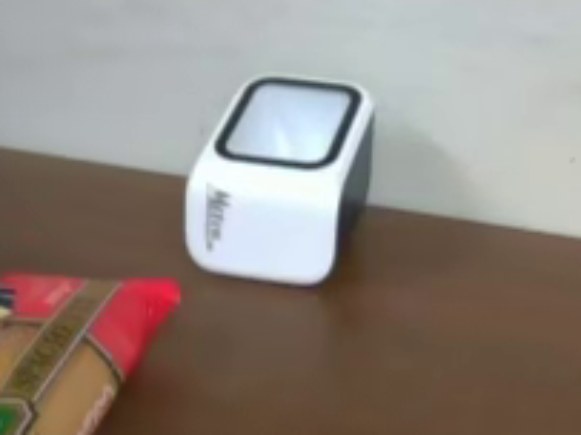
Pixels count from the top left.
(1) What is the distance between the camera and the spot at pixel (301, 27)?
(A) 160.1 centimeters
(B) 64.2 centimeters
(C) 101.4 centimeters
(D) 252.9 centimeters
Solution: B
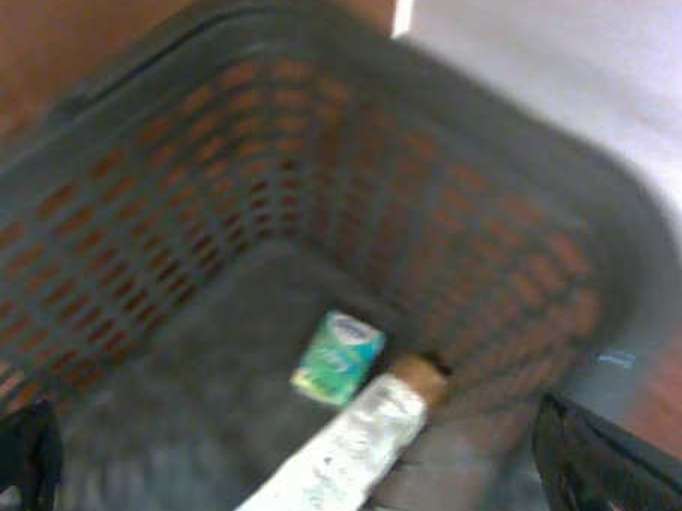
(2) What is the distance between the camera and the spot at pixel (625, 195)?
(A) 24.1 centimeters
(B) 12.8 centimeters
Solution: A
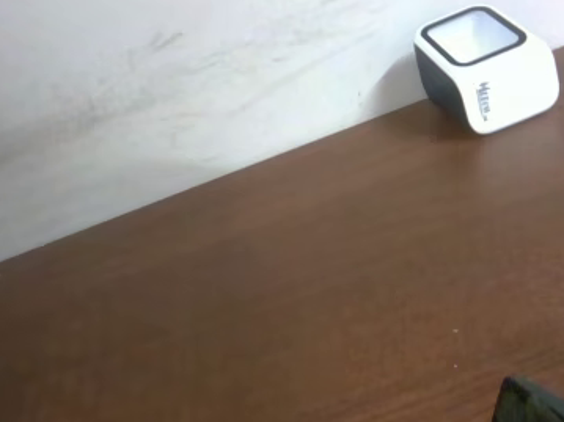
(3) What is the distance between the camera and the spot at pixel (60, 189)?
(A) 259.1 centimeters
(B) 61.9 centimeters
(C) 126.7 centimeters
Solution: B
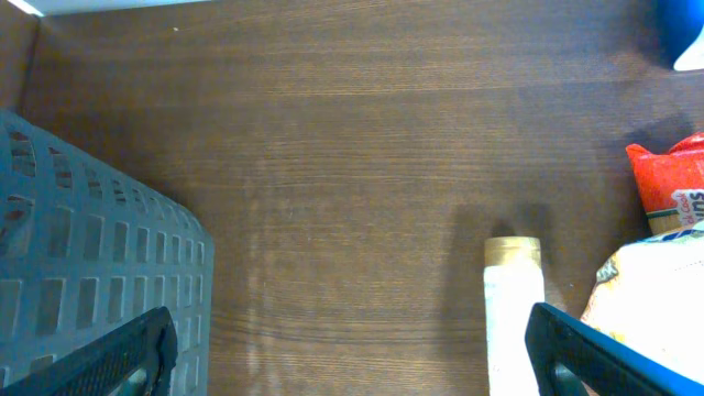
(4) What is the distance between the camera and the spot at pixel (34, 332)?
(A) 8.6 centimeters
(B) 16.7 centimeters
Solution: B
